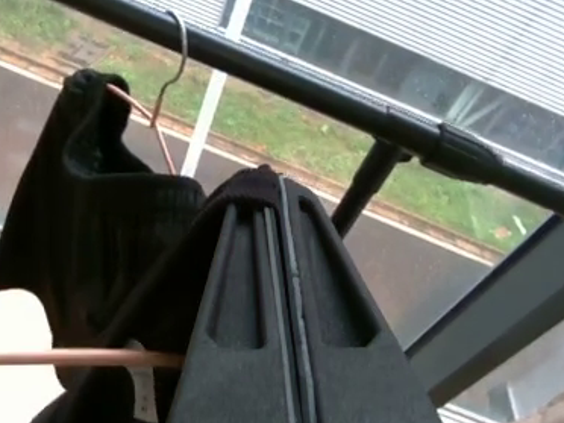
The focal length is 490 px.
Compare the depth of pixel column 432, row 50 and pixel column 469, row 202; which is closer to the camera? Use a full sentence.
In the comparison between pixel column 432, row 50 and pixel column 469, row 202, the closer to the camera is pixel column 432, row 50.
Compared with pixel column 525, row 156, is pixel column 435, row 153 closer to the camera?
Yep
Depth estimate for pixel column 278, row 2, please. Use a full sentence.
Pixel column 278, row 2 has a depth from the camera of 79.7 cm.
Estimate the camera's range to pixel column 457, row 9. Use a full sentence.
Pixel column 457, row 9 sits 75.8 cm from the camera.
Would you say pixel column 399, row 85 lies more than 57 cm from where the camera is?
Yep
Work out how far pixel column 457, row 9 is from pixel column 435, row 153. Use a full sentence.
From pixel column 457, row 9 to pixel column 435, row 153 it is 52.9 cm.
